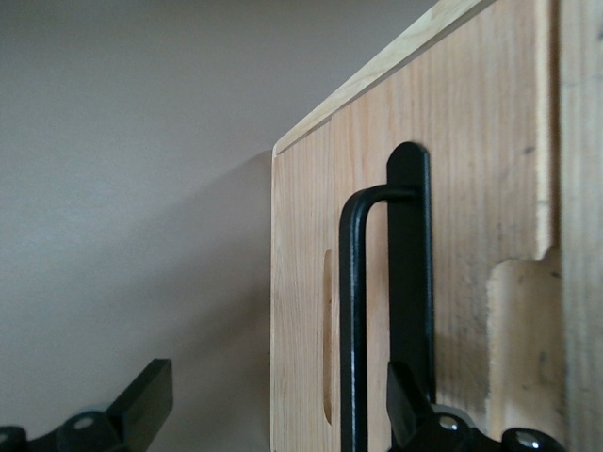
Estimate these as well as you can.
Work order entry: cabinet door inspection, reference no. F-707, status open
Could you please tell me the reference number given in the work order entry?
F-707
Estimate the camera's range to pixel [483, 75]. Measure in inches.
5.5 inches
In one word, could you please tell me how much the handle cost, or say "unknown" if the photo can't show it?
Unknown
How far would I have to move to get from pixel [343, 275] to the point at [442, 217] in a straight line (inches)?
2.0 inches
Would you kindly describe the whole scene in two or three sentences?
A light wooden panel with visible grain and cut-out recesses fills the right side, with a black bar handle mounted on it. A plain grey surface with a soft shadow is on the left. Dark gripper fingers with metal fasteners reach in from the bottom edge.
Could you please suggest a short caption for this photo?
Black handle on pale wood
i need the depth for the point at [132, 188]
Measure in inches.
13.8 inches
